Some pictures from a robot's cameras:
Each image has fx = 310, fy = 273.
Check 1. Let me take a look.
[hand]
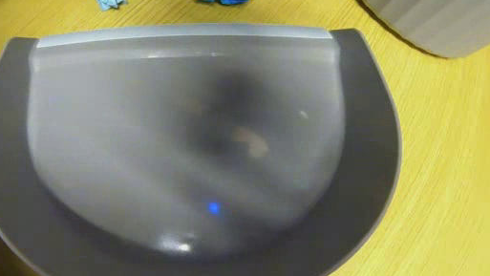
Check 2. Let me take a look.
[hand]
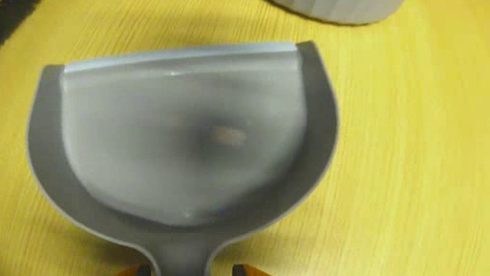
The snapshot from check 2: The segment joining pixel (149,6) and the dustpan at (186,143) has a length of 15.8cm.
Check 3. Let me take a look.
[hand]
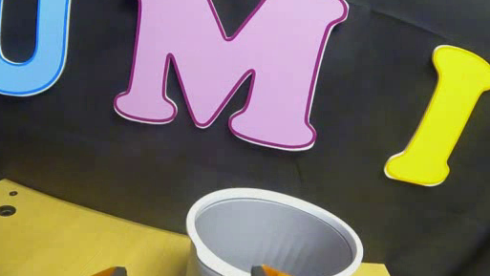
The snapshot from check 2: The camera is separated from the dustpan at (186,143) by 19.9cm.
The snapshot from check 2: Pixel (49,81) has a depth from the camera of 18.2cm.
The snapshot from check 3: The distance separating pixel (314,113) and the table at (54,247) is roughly 60.4cm.
